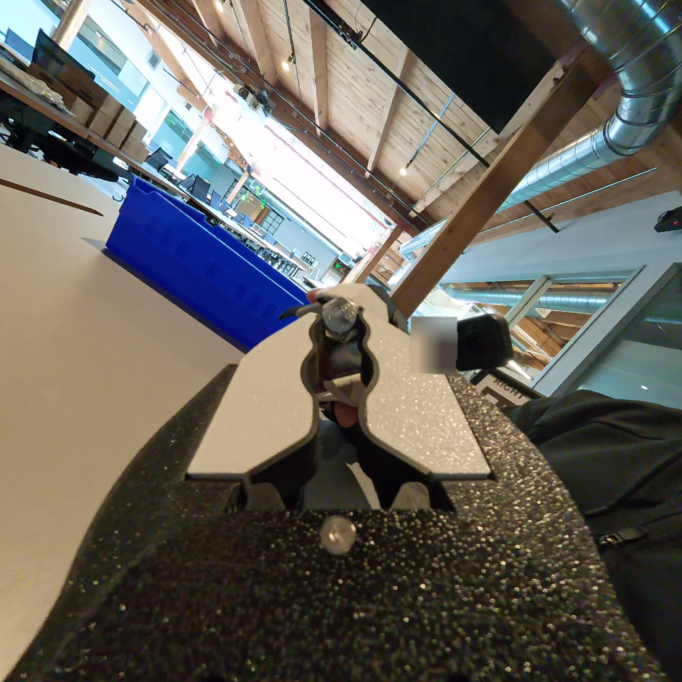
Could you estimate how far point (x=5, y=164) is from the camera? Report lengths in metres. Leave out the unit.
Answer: 0.397
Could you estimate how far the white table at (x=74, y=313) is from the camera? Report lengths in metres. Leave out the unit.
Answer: 0.233
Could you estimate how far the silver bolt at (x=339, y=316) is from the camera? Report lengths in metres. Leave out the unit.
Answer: 0.133
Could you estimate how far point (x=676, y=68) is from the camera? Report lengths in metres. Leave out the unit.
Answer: 1.303
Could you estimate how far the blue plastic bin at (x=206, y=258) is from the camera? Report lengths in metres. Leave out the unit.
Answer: 0.386
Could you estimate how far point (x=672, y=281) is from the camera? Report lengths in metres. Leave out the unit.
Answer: 1.881
